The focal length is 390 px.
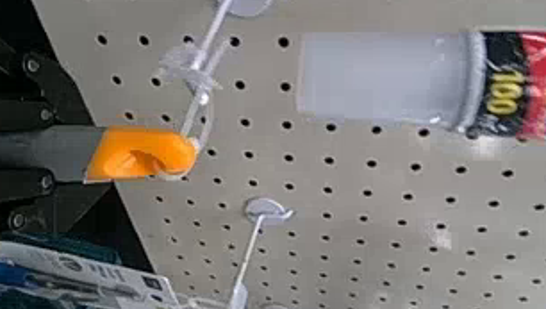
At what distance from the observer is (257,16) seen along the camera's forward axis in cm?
21.5

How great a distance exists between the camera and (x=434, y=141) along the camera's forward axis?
0.812 ft

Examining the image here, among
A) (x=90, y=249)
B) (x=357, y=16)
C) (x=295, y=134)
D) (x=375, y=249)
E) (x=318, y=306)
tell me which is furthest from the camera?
(x=318, y=306)

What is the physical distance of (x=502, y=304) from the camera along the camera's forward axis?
0.35 metres

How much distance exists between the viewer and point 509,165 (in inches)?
9.79

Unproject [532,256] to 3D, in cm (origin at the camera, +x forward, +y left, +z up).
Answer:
(30.0, -20.1, -7.9)

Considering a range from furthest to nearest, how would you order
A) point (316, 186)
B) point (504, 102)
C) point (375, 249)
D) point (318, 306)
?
1. point (318, 306)
2. point (375, 249)
3. point (316, 186)
4. point (504, 102)

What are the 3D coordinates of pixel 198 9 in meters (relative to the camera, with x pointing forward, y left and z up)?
(0.218, 0.042, 0.082)

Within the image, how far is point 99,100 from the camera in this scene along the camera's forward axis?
0.28m

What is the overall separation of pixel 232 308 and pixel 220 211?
0.310 feet

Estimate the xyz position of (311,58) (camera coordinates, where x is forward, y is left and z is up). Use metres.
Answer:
(0.127, -0.012, 0.032)

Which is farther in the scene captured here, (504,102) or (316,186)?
(316,186)

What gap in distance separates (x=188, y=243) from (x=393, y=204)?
198 millimetres

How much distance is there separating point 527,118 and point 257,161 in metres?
0.19

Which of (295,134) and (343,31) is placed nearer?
(343,31)

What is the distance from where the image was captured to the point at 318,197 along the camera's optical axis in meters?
0.30

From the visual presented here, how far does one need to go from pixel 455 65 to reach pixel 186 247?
31.9cm

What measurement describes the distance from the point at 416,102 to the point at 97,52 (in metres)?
0.21

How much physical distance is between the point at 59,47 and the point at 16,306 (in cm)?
37.3

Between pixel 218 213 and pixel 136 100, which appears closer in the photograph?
pixel 136 100

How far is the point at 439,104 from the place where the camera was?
12.1cm

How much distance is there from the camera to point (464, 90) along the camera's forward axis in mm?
116

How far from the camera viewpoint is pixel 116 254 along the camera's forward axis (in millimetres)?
354
